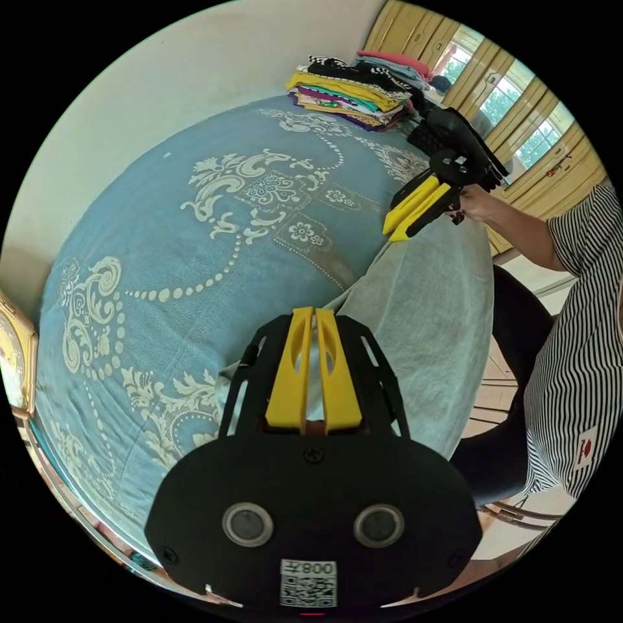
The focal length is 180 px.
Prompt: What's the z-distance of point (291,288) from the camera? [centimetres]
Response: That's 26.9 cm.

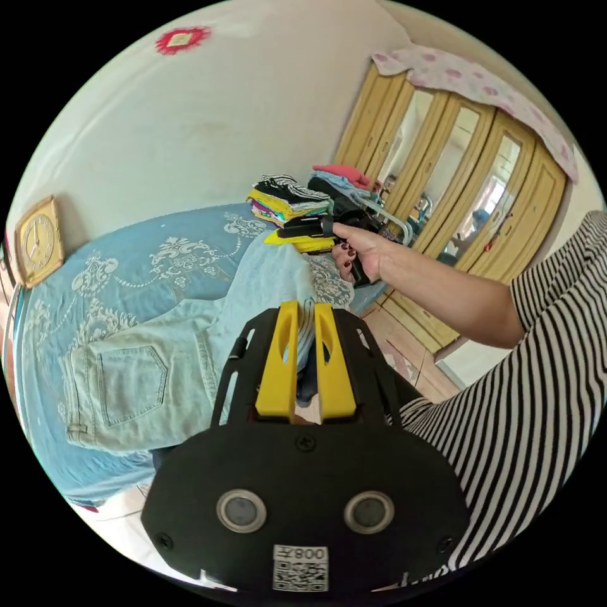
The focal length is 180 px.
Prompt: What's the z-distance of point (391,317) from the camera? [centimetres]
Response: That's 178.7 cm.

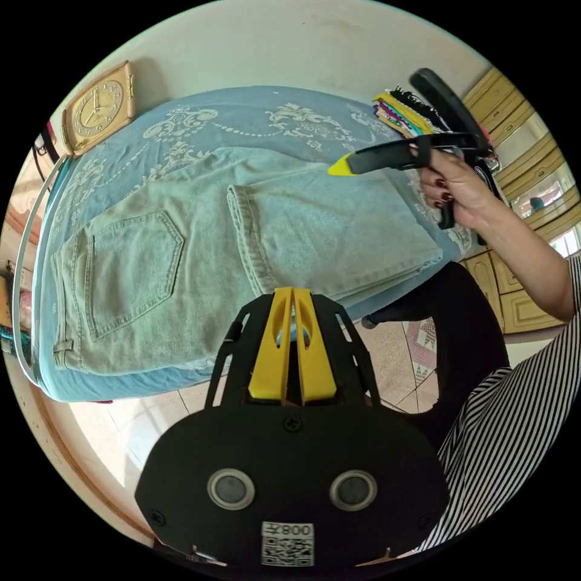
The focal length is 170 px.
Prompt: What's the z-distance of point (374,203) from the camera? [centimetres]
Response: That's 31.8 cm.

